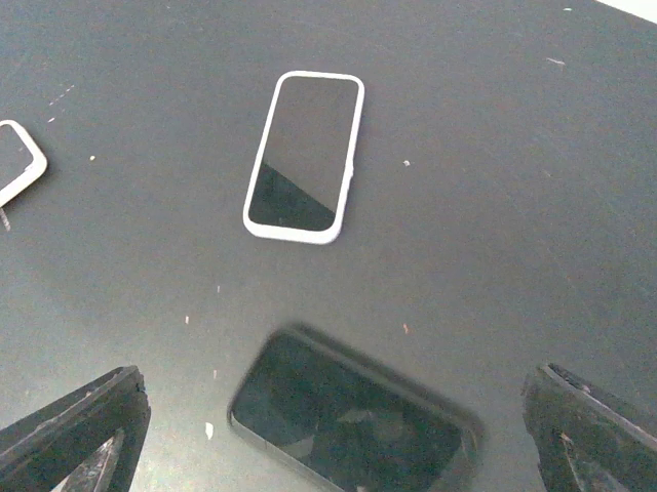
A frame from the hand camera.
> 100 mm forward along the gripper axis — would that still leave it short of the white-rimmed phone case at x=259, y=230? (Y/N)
Y
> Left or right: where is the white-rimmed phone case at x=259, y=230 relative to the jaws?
left
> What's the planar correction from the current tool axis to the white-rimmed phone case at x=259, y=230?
left by 56 mm, down by 51 mm
